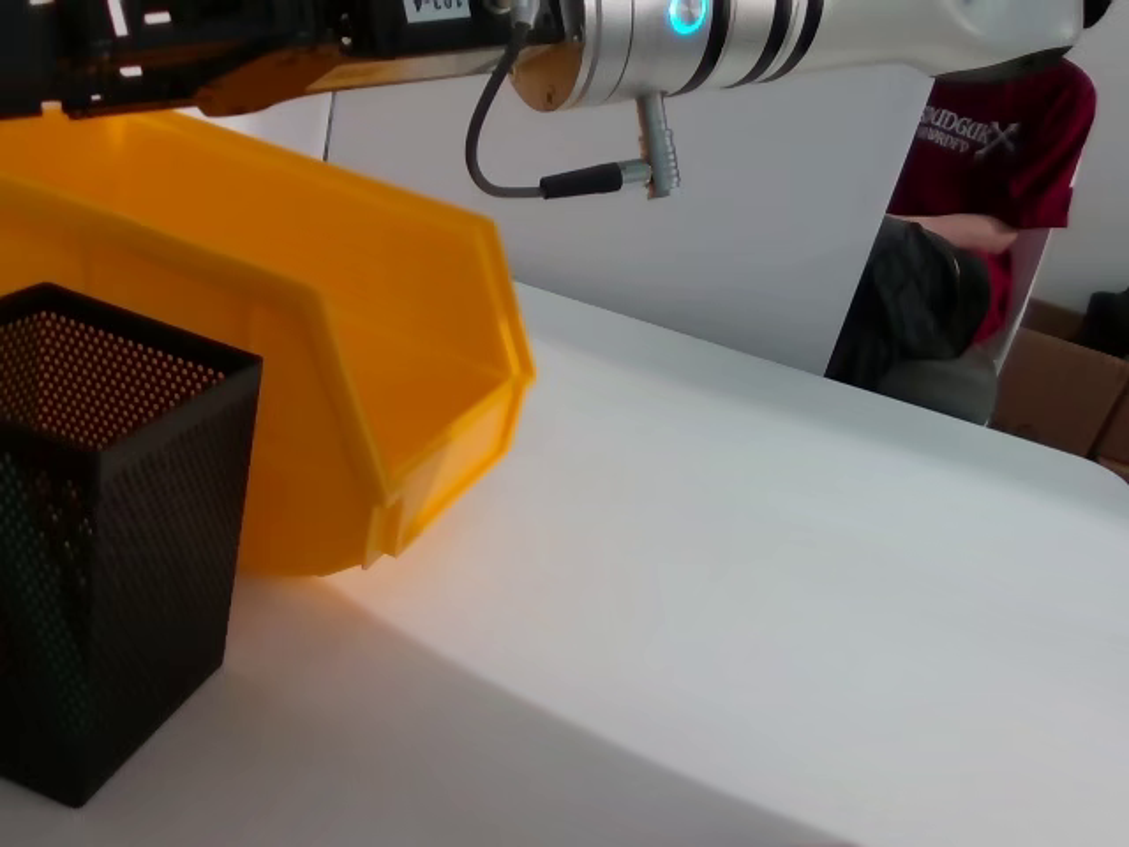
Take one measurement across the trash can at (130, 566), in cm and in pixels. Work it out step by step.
Real size ≈ 12.5 cm
Endpoints: (130, 314), (130, 756)
Size in pixels = 756 - 314 = 442 px
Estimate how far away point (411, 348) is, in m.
0.473
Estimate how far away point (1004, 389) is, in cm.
247.0
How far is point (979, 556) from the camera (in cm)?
55.3
